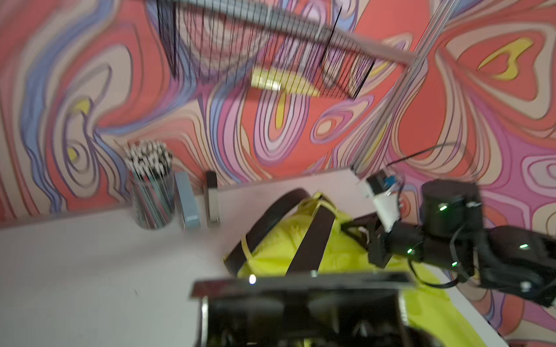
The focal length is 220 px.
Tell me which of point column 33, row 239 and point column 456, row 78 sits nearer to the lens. Point column 33, row 239
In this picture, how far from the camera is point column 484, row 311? 65.5 centimeters
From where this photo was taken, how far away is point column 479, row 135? 62.0 centimeters
